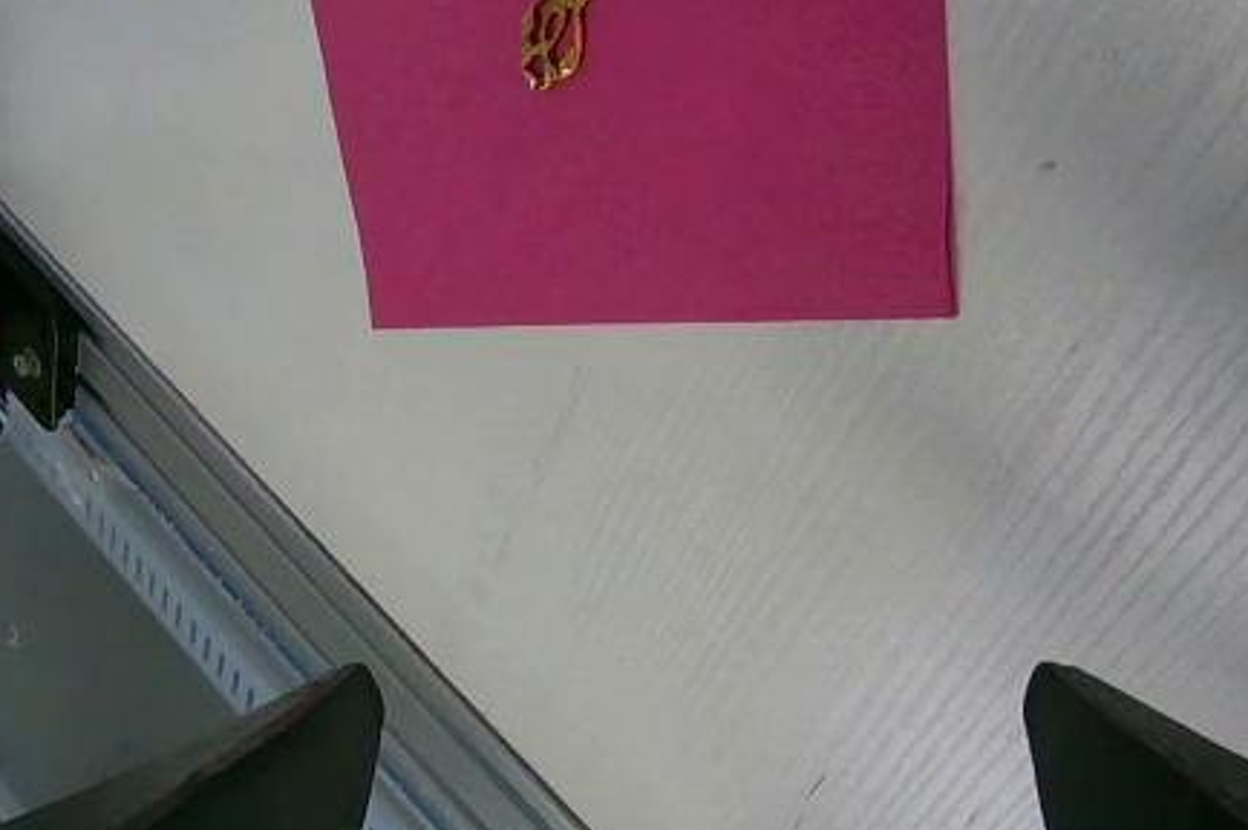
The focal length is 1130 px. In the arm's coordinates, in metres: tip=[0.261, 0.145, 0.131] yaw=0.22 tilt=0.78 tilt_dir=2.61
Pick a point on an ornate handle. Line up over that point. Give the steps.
Ornate handle: at (554, 18)
Where the gripper would land: (1036, 473)
Offset right in the image: about -0.134 m
Offset up in the image: about 0.094 m
Image right, in the arm's axes = (cos(yaw), sin(yaw)) = (cos(0.22), sin(0.22)) = (0.976, 0.218)
Image up, in the arm's axes = (-sin(yaw), cos(yaw)) = (-0.218, 0.976)
Move = offset right * image right + offset up * image up = -0.134 * (0.976, 0.218) + 0.094 * (-0.218, 0.976) = (-0.151, 0.063) m
Goal = tip + move = (0.261, 0.145) + (-0.151, 0.063) = (0.110, 0.208) m
Length of the move = sqrt((-0.151)^2 + 0.063^2) = 0.164 m
Lined up already (within 0.02 m)? 0.164 >= 0.02, so no
